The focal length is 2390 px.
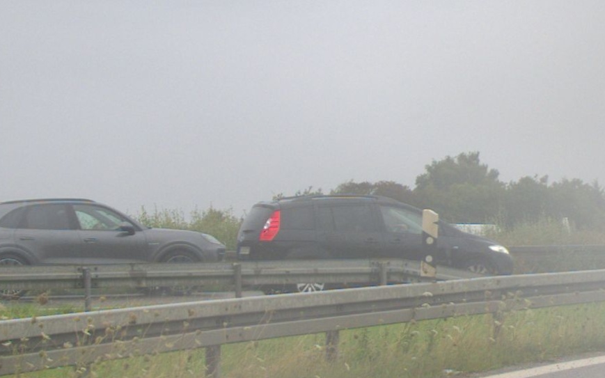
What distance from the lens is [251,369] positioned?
713 inches

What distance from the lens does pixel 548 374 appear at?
1892cm

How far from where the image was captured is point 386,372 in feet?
60.1

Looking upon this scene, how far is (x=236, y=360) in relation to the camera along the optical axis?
16474mm

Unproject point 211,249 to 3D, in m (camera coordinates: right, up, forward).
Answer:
(-1.35, -0.90, 35.78)

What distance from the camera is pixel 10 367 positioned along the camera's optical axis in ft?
43.1

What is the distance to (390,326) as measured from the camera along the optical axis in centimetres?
1868

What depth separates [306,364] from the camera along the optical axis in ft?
57.8

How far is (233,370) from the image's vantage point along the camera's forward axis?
1661cm

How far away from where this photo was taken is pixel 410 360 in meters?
19.1

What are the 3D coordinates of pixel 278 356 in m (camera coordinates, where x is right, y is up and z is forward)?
(-0.19, -1.31, 18.72)
